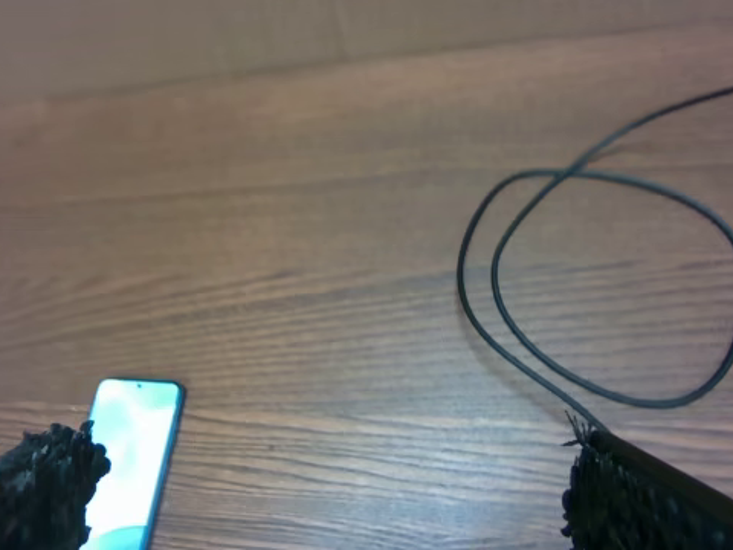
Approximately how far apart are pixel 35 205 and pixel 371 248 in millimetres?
370

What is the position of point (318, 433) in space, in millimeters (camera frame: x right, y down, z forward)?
(-35, 113, 354)

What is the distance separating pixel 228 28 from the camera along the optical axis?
0.51 meters

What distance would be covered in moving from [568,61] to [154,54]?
1.438ft

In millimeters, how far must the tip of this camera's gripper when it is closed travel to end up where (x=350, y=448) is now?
266

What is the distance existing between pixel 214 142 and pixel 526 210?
317 mm

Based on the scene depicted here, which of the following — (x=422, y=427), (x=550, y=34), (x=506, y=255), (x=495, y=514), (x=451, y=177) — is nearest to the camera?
(x=495, y=514)

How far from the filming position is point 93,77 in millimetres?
568

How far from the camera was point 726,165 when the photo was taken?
1.348 ft

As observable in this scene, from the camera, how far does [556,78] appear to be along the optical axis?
0.48 metres

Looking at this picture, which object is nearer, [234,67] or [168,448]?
[168,448]

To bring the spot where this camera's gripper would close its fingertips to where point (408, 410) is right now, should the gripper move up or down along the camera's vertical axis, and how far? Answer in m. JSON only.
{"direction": "down", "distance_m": 0.061}

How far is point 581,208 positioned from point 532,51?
7.67 inches

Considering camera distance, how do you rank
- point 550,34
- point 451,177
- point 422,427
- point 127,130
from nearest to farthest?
point 422,427 < point 451,177 < point 550,34 < point 127,130

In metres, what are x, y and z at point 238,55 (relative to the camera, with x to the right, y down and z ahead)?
(-0.142, -0.243, 0.540)

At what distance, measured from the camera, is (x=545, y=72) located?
488 millimetres

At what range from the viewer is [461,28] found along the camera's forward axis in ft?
1.65

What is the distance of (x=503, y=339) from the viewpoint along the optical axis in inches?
14.53

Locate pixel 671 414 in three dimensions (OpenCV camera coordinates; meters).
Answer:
(0.197, 0.091, 0.330)

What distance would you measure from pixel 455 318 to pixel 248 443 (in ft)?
0.59

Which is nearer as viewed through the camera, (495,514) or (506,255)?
(495,514)

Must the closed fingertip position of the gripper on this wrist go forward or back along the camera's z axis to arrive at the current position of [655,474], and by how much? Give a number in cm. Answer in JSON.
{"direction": "back", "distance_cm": 1.8}

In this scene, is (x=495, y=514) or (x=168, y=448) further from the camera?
(x=168, y=448)

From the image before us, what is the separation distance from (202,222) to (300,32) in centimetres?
22.8

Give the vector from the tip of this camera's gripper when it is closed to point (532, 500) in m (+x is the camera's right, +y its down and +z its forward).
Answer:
(0.109, 0.107, 0.221)

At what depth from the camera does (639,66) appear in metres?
0.47

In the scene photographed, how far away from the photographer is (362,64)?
53.2cm
